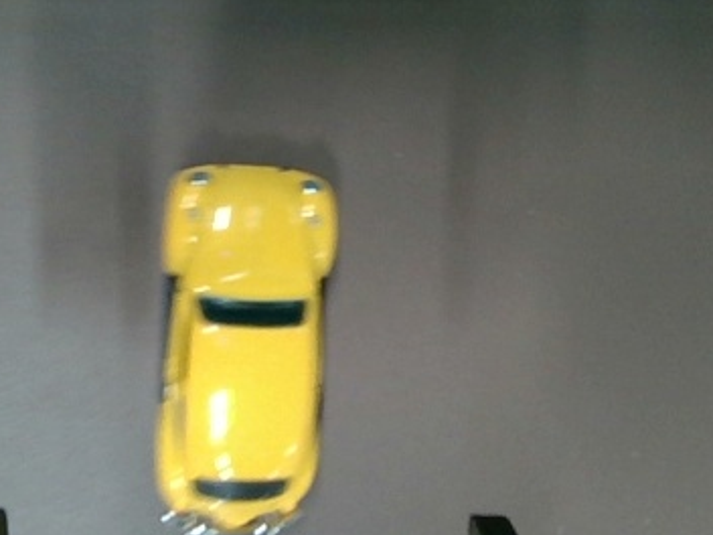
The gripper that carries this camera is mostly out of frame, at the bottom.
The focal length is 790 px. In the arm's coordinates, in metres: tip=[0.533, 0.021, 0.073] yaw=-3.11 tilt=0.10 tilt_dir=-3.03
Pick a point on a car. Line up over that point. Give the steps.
Car: at (244, 373)
Where the gripper would land: (238, 462)
Offset right in the picture ≈ 0.003 m
Offset up in the picture ≈ 0.023 m
Picture right, in the arm's axes = (cos(yaw), sin(yaw)) = (cos(-3.11), sin(-3.11)) = (-1.000, -0.032)
Picture up, in the arm's axes = (-sin(yaw), cos(yaw)) = (0.032, -1.000)
Move = offset right × picture right + offset up × picture up = 0.003 × (-1.000, -0.032) + 0.023 × (0.032, -1.000) = (-0.002, -0.023) m
Goal = tip + move = (0.533, 0.021) + (-0.002, -0.023) = (0.531, -0.002) m
Distance to move = √((-0.002)² + (-0.023)²) = 0.023 m
Lined up before moving (within 0.02 m)? 0.023 ≥ 0.02, so no
